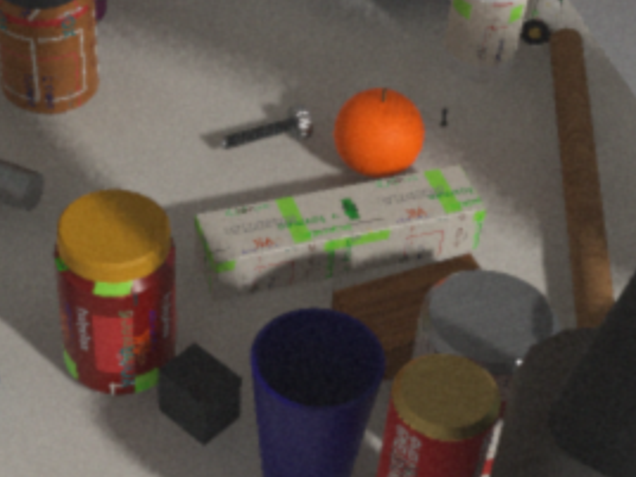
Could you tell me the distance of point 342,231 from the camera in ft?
2.913

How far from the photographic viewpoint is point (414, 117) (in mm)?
950

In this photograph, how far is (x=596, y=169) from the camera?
38.11 inches

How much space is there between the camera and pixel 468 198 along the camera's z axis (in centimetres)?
91.7

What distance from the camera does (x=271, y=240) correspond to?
878 millimetres
